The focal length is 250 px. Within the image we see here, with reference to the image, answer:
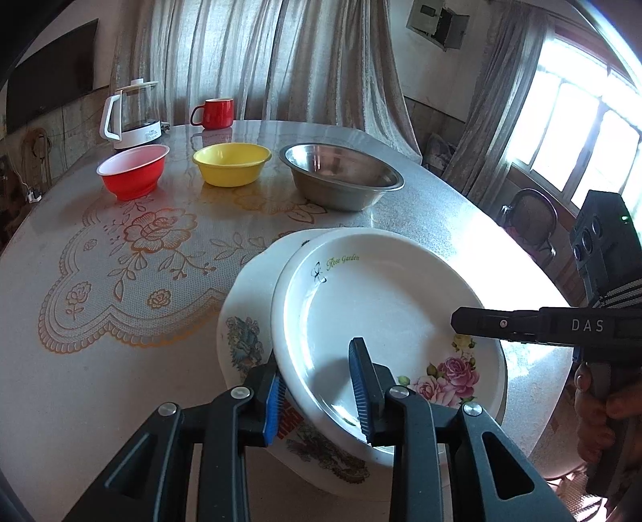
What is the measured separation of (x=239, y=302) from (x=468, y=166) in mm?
2542

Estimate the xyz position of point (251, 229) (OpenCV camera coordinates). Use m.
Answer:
(-0.072, -0.055, 0.254)

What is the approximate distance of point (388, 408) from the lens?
0.071m

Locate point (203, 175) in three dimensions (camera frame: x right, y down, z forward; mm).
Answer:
(-160, -146, 294)

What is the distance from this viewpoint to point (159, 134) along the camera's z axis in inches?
17.49

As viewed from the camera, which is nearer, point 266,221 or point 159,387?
point 159,387

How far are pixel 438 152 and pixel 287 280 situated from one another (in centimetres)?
277.5

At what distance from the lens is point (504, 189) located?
1.714 meters

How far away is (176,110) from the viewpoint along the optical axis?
1.198 metres

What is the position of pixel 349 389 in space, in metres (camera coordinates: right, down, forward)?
(0.016, 0.055, 0.115)

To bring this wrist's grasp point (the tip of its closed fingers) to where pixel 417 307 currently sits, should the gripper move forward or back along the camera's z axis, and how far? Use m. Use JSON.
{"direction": "forward", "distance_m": 0.037}

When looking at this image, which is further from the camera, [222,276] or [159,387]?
[222,276]

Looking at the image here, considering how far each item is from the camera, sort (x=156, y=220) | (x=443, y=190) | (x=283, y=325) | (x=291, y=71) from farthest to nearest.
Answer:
1. (x=291, y=71)
2. (x=443, y=190)
3. (x=156, y=220)
4. (x=283, y=325)

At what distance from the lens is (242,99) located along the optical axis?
133.8 cm

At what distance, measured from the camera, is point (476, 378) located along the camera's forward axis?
4.88 inches

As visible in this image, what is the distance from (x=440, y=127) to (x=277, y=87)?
1910 millimetres

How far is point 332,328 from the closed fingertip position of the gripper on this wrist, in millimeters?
13

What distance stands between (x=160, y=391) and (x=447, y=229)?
413 mm

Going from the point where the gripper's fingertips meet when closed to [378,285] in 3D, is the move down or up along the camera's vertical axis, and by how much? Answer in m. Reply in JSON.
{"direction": "up", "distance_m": 0.031}

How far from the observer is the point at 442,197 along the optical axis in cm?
46.0

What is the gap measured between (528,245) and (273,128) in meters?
2.078

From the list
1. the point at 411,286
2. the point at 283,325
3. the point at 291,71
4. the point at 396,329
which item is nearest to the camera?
the point at 283,325

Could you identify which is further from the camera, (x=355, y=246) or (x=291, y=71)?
(x=291, y=71)

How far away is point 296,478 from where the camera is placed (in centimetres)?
10.5

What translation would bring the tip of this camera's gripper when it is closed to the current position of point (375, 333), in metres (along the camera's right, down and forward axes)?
(0.035, -0.002, 0.015)

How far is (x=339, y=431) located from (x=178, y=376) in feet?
0.373

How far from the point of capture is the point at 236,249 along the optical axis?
0.746 ft
